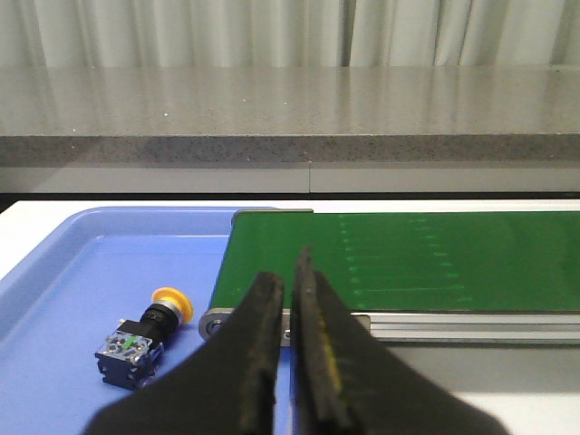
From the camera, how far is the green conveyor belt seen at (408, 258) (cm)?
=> about 36.1 cm
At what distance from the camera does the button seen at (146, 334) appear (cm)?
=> about 34.3 cm
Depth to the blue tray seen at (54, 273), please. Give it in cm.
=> about 45.3 cm
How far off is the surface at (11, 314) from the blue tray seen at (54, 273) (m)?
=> about 0.071 m
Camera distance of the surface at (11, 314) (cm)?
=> about 38.7 cm
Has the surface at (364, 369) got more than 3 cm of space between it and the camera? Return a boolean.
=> true
